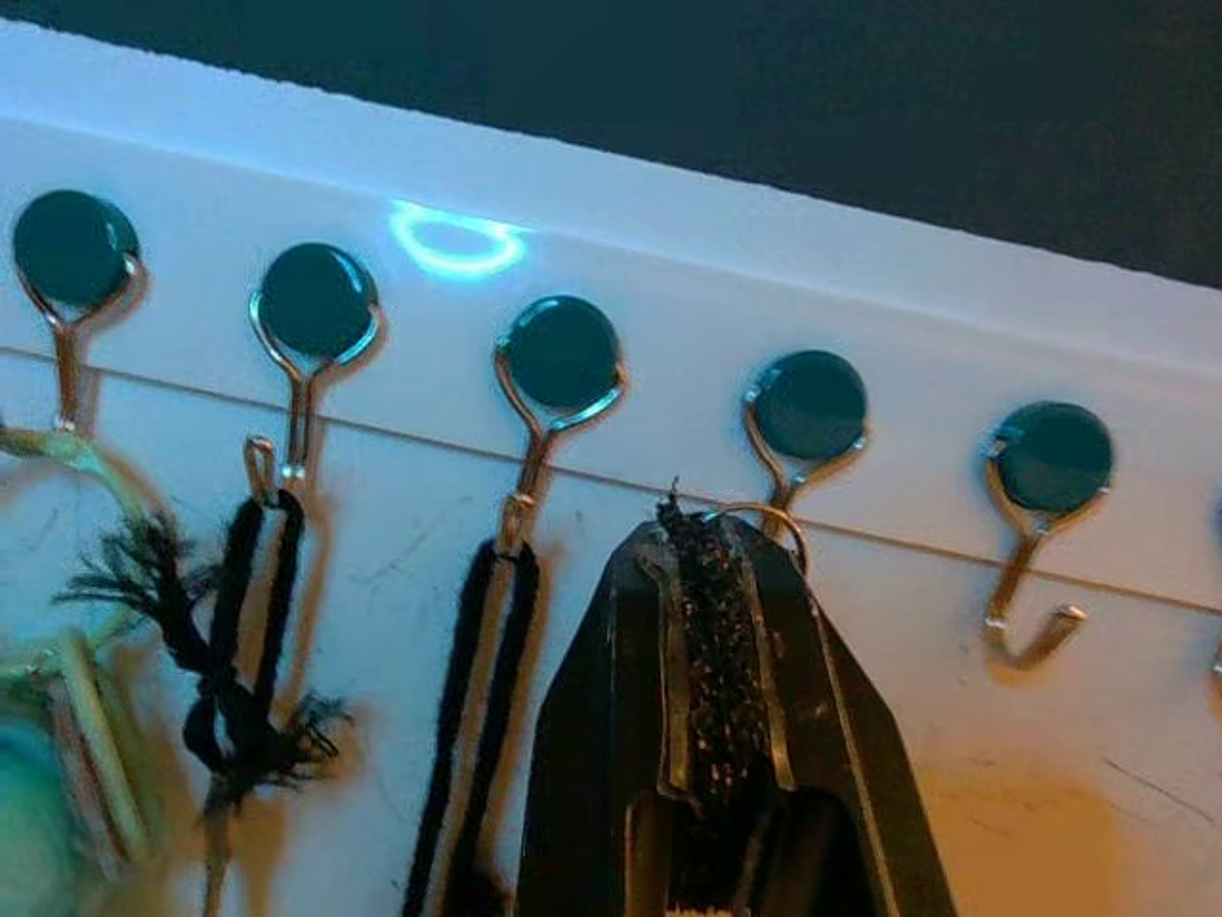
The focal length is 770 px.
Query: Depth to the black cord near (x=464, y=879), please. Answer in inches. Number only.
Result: 5.1
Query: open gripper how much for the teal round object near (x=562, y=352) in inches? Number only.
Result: 0.7
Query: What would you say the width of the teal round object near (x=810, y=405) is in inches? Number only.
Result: 0.7
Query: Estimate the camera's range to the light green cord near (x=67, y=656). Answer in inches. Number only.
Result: 4.9
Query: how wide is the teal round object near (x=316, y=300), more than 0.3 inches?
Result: yes
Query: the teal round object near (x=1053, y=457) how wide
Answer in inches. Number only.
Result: 0.7
